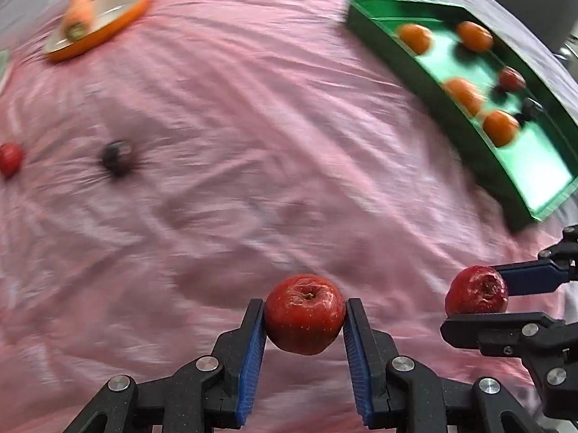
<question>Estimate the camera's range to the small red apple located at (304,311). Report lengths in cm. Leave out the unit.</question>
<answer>9.9</answer>
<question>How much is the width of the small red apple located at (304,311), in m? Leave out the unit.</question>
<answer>0.029</answer>
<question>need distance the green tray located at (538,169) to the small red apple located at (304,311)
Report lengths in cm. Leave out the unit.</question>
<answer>29.3</answer>
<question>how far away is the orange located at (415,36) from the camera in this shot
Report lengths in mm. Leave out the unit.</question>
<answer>241</answer>
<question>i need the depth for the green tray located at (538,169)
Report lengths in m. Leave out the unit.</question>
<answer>0.233</answer>
